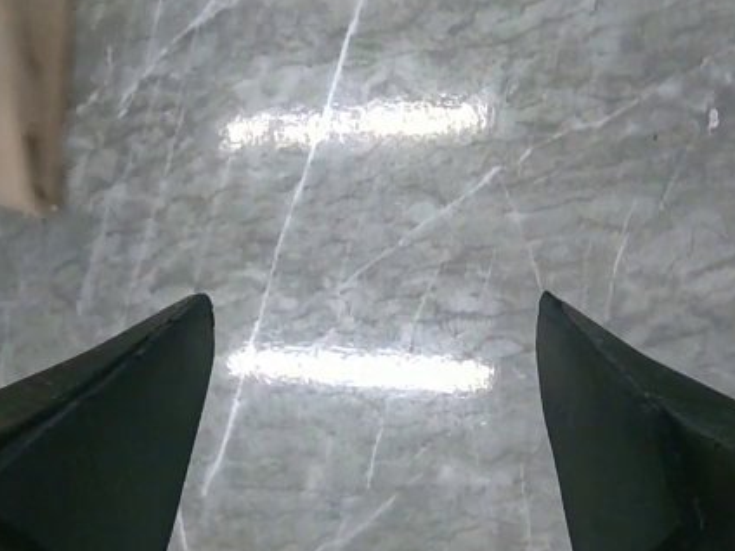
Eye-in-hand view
Tell me if point 122,151 is farther away than point 146,331. Yes or no? -> Yes
Which object has the greater depth, point 120,434 or point 543,496? Answer in a sentence. -> Point 543,496 sits farther back.
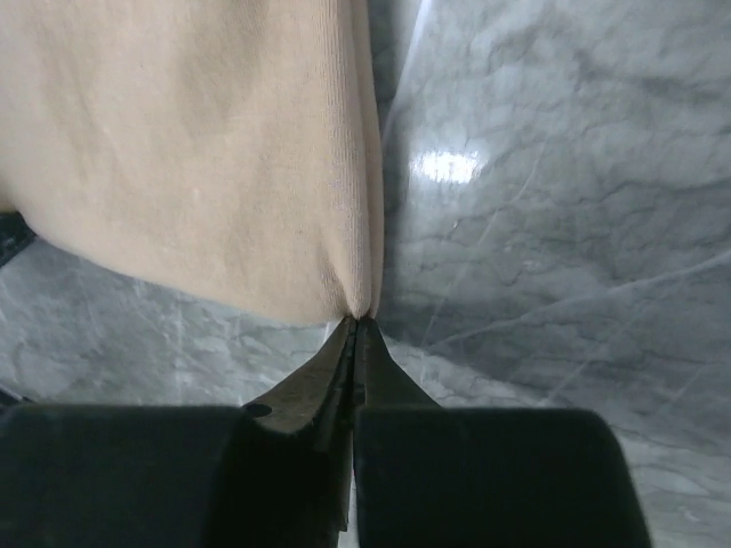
Tell me if point 65,296 is farther away than point 492,45. Yes or no? -> Yes
Which object has the greater depth, point 589,64 or point 706,484? Answer in a sentence. -> Point 706,484 sits farther back.
